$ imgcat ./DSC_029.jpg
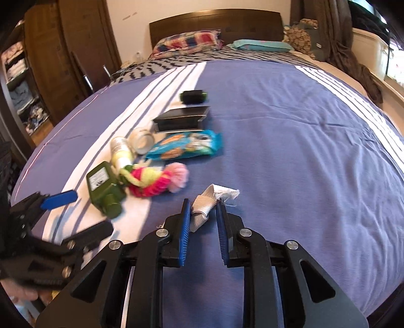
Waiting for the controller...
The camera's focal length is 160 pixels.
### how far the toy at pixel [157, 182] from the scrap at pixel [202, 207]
0.055 m

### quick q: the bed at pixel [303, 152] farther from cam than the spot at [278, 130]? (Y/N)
N

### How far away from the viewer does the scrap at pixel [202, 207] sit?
0.113 m

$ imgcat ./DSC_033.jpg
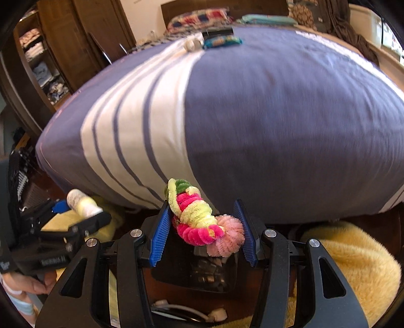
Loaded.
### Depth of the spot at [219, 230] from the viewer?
0.088 m

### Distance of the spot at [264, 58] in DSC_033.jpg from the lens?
0.161 m

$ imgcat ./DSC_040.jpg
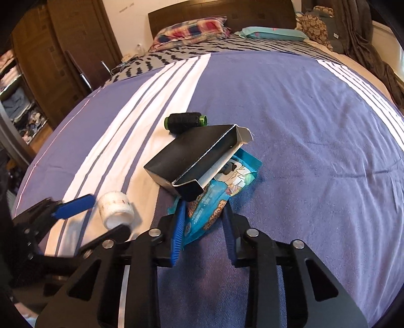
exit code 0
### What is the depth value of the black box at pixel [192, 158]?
0.114 m

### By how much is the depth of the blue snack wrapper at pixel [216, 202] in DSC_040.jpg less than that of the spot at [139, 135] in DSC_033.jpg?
0.062 m

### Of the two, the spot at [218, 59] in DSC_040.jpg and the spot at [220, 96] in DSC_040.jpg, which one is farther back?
the spot at [218, 59] in DSC_040.jpg

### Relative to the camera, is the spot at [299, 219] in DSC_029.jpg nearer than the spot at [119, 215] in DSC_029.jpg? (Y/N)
Y

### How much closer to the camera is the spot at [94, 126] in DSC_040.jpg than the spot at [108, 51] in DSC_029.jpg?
0.977 m

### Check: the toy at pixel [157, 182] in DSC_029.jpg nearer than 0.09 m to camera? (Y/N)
N

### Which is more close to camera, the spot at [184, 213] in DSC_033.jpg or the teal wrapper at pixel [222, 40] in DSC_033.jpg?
the spot at [184, 213] in DSC_033.jpg

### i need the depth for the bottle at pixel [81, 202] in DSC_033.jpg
0.140 m

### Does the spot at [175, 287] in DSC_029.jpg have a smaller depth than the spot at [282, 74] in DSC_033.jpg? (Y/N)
Y

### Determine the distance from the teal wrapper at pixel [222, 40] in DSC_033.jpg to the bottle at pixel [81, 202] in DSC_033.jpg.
0.367 m

